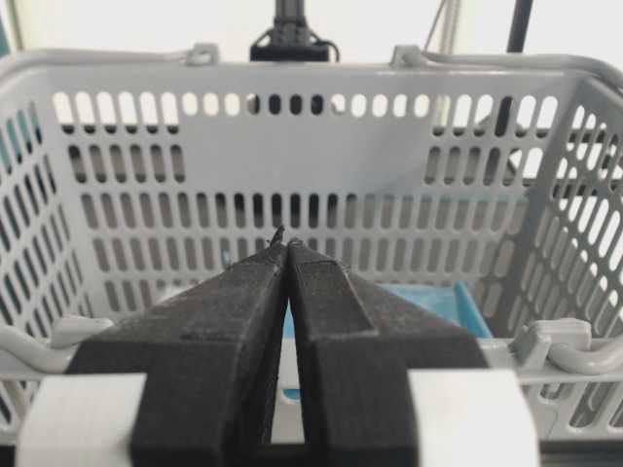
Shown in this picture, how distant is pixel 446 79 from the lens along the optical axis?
35.5cm

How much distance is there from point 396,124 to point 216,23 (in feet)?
2.237

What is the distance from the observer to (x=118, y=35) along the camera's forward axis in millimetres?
999

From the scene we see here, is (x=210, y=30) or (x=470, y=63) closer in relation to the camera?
(x=470, y=63)

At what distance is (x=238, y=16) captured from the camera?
0.978 m

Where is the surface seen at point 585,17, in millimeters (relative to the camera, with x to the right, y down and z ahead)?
(487, -363, 1050)

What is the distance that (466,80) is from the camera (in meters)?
0.356

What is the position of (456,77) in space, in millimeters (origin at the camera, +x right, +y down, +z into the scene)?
(89, -87, 354)

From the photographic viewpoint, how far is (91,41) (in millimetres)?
1006

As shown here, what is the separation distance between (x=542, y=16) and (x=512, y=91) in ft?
2.613

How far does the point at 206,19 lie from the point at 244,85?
2.247ft

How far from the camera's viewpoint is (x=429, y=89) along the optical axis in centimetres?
36.1

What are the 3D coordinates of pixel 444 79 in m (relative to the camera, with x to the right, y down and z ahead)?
(0.083, -0.086, 0.355)

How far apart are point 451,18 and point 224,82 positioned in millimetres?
743

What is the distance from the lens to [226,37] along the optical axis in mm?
996

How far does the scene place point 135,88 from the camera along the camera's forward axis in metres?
0.354

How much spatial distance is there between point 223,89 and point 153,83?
40mm

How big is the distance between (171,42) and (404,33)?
0.376m

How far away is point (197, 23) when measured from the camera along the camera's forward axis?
3.232 feet
